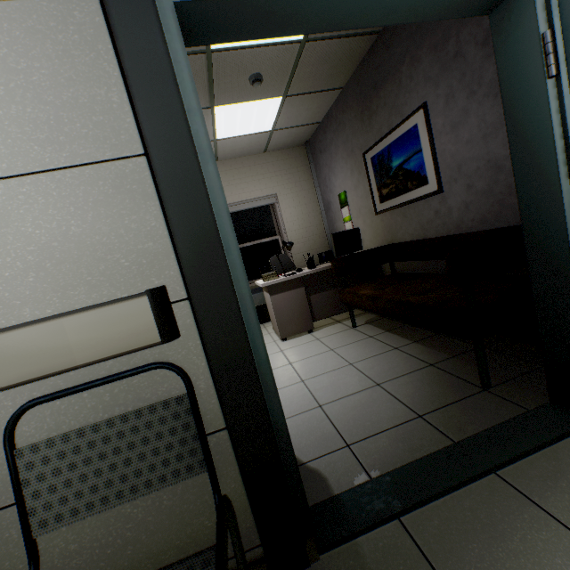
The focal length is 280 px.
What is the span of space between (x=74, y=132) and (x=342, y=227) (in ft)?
16.0

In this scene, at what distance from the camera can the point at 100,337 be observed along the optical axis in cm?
89

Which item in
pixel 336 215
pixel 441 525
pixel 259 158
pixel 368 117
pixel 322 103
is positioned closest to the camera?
pixel 441 525

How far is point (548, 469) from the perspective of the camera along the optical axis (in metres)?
1.25

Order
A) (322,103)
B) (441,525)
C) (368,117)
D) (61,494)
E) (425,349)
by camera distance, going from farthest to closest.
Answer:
(322,103) > (368,117) > (425,349) > (441,525) > (61,494)

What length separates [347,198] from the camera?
16.0 ft

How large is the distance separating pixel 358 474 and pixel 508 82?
2.08 metres

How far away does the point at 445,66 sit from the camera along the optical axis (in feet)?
8.26

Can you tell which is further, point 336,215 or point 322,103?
point 336,215

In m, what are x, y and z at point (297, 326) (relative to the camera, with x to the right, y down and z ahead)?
(0.18, 0.58, 4.01)

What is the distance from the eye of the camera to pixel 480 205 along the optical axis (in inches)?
101

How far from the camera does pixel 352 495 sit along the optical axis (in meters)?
1.33

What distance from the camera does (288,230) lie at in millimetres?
6113

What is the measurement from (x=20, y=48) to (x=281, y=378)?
2.69 metres

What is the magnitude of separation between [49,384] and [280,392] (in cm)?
191

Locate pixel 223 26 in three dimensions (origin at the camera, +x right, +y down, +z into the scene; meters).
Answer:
(-0.23, -0.96, 1.06)

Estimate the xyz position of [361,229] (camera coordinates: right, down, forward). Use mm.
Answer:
(1264, -924, 4730)

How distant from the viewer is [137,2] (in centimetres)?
88

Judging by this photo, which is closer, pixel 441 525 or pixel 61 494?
pixel 61 494

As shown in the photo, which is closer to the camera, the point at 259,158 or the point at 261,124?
the point at 261,124

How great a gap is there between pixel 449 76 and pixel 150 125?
280 cm

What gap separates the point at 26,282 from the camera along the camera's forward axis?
880mm

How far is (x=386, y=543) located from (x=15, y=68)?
2.06 m
